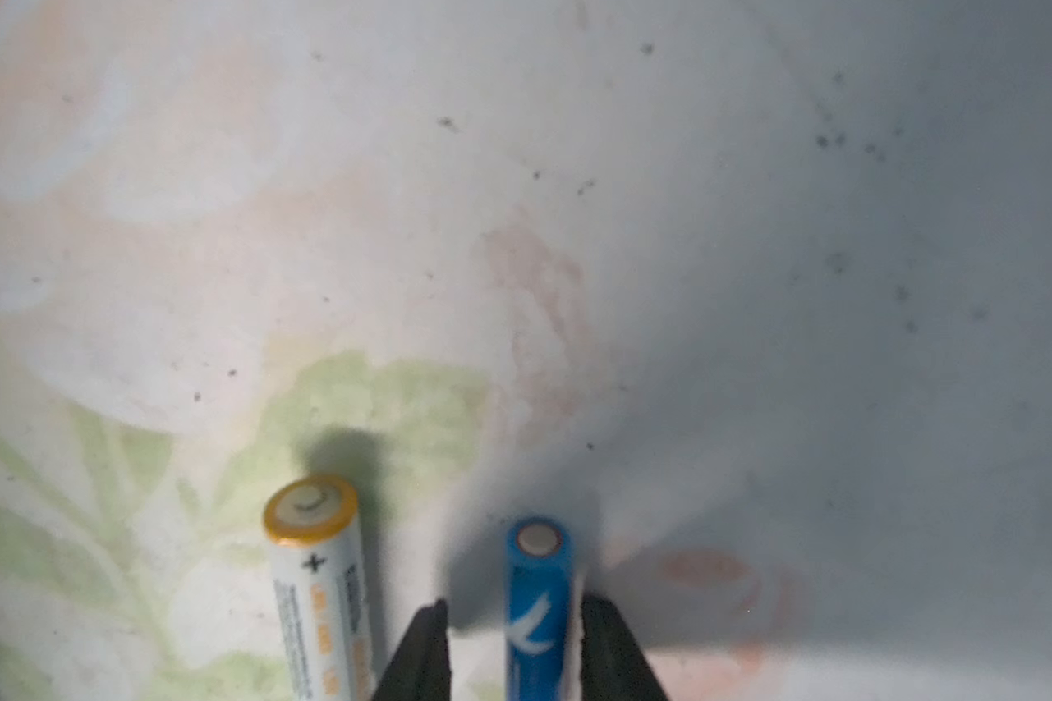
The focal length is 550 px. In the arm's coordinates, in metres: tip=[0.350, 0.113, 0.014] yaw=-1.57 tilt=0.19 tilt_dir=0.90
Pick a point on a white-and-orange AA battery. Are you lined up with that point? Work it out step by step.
White-and-orange AA battery: at (322, 611)
Where the gripper would land: (501, 622)
Error right in the image ≈ -0.027 m
Error up in the image ≈ 0.008 m
Image right, in the arm's axes = (cos(yaw), sin(yaw)) = (cos(-1.57), sin(-1.57)) = (0.001, -1.000)
Image up, in the arm's axes = (-sin(yaw), cos(yaw)) = (1.000, 0.001)
Move = error right × image right + error up × image up = -0.027 × (0.001, -1.000) + 0.008 × (1.000, 0.001) = (0.008, 0.027) m
Goal = tip + move = (0.350, 0.113) + (0.008, 0.027) = (0.358, 0.140) m
Length of the move = √(0.008² + 0.027²) = 0.028 m
Lined up (within 0.02 m)? 0.028 ≥ 0.02, so no
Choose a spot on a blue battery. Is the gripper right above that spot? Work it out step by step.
Blue battery: at (533, 652)
Where the gripper would land: (501, 622)
Error right in the image ≈ 0.007 m
Error up in the image ≈ 0.003 m
Image right, in the arm's axes = (cos(yaw), sin(yaw)) = (cos(-1.57), sin(-1.57)) = (0.001, -1.000)
Image up, in the arm's axes = (-sin(yaw), cos(yaw)) = (1.000, 0.001)
Move = error right × image right + error up × image up = 0.007 × (0.001, -1.000) + 0.003 × (1.000, 0.001) = (0.003, -0.007) m
Goal = tip + move = (0.350, 0.113) + (0.003, -0.007) = (0.353, 0.106) m
Length of the move = √(0.003² + (-0.007)²) = 0.008 m
Lined up (within 0.02 m)? 0.008 < 0.02, so yes
